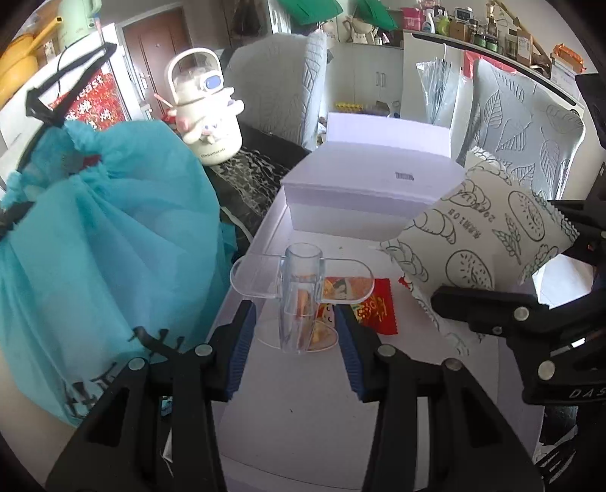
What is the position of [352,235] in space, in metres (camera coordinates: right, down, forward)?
(0.055, -0.007, 0.219)

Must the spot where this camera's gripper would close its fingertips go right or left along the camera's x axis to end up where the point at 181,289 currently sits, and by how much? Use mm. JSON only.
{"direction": "left", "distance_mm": 52}

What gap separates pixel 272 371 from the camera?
5.94 inches

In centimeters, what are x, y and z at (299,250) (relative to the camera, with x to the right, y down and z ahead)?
(0.2, 0.4, 13.2)

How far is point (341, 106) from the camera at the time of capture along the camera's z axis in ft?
6.028

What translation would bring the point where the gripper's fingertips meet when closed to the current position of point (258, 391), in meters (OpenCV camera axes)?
(-0.026, 0.072, 0.011)

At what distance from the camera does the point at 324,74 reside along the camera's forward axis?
0.315m

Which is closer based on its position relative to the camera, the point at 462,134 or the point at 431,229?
the point at 431,229

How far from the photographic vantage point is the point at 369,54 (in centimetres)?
141.8

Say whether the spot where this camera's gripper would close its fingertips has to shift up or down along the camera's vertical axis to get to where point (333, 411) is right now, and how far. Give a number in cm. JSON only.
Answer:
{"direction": "down", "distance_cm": 8.1}

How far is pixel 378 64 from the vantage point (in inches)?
56.52

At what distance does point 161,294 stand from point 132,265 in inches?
0.70

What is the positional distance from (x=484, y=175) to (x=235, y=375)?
14.8 centimetres

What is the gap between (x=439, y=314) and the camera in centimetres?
9.5

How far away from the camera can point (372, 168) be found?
225mm

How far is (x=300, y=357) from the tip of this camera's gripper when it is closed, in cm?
5.6

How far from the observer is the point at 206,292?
11.6 cm

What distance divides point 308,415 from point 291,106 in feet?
1.443

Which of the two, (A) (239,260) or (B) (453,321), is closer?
(B) (453,321)

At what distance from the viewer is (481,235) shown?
8.0 centimetres

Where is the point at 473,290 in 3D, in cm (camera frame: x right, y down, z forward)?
(7.9, 2.1, 7.9)

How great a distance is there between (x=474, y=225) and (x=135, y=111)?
886 mm

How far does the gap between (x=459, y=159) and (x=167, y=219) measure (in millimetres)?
787

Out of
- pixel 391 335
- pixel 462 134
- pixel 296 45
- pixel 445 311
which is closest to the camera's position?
pixel 445 311

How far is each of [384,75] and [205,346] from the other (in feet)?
7.094

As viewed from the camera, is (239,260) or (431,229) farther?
(239,260)

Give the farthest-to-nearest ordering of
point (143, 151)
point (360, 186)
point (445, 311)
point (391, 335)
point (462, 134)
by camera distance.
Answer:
point (462, 134) > point (360, 186) > point (391, 335) > point (143, 151) > point (445, 311)
